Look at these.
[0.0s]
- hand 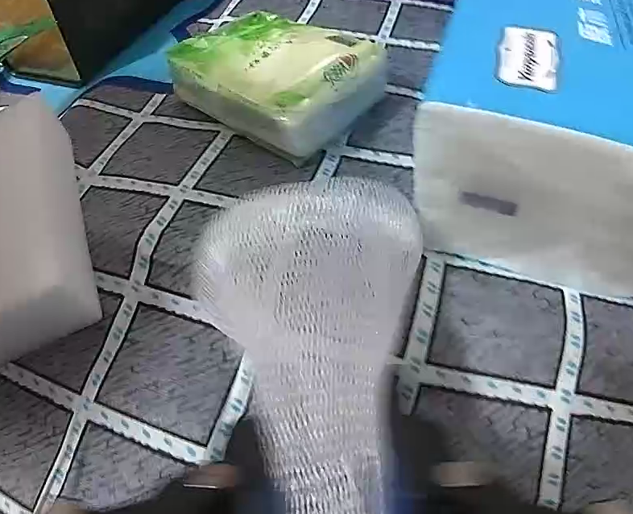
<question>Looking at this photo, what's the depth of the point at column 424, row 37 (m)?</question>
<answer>0.22</answer>
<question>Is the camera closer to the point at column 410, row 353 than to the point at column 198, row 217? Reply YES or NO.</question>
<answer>YES</answer>
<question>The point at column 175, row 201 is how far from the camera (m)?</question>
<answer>0.16</answer>
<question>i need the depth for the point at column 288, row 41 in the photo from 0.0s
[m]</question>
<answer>0.18</answer>
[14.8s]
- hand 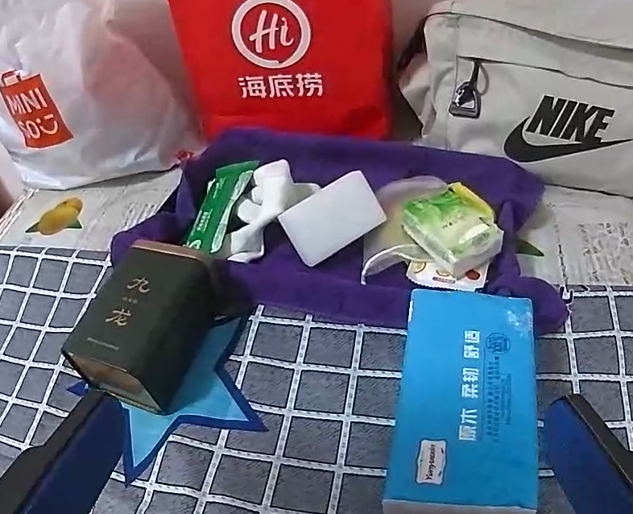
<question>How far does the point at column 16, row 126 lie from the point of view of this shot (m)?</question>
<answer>0.51</answer>
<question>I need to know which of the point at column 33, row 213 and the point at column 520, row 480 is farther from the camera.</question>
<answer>point at column 33, row 213</answer>
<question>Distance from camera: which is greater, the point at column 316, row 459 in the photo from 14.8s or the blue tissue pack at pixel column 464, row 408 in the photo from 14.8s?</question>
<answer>point at column 316, row 459 in the photo from 14.8s</answer>
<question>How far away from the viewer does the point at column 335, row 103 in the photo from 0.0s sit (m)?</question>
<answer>0.16</answer>
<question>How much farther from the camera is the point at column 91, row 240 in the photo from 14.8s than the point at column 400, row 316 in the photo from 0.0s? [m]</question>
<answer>0.38</answer>
